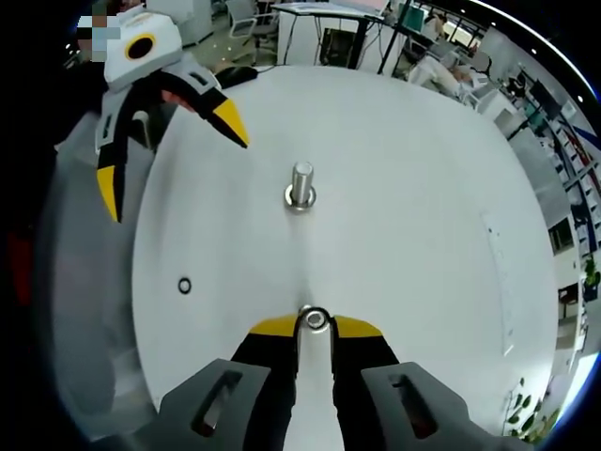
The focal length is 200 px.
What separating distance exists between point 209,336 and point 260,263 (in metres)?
0.100

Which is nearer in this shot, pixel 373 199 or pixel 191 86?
pixel 191 86

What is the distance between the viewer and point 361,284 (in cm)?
20.8

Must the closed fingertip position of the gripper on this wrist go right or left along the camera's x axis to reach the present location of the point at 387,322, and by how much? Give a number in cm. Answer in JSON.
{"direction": "right", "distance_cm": 8.5}

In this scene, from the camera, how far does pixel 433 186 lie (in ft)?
0.900

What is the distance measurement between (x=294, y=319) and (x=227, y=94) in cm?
41.2

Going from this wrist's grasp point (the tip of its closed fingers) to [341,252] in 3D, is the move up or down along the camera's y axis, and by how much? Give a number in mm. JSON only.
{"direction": "up", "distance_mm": 37}

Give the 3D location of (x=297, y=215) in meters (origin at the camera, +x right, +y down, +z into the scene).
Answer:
(-0.012, -0.016, 0.229)

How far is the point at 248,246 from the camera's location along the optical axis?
21.0 cm

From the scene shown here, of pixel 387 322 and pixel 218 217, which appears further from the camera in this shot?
pixel 218 217

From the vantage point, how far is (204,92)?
131 mm

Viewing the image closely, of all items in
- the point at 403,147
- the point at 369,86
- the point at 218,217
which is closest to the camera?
the point at 218,217

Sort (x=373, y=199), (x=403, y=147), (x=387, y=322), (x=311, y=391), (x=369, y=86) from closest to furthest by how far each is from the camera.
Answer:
(x=311, y=391) → (x=387, y=322) → (x=373, y=199) → (x=403, y=147) → (x=369, y=86)

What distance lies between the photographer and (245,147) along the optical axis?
6.64 inches

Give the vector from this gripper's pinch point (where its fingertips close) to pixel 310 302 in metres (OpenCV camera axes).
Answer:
(-0.001, 0.013, 0.071)

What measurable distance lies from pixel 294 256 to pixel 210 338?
0.428 ft

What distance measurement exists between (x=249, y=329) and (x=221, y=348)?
4.0 cm

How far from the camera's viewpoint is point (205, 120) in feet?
0.904

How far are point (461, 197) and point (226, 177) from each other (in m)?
0.384

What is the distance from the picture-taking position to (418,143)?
12.19 inches

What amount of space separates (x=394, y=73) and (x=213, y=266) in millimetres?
2266

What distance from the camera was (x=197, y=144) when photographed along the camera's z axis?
10.04 inches

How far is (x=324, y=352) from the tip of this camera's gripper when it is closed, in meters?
0.085

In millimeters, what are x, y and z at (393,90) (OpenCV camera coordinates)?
(219, -354, 382)

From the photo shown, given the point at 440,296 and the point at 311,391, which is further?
the point at 440,296

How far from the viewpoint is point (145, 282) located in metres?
0.178

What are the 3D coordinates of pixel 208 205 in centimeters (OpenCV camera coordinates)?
(-12.2, -3.0, 22.2)
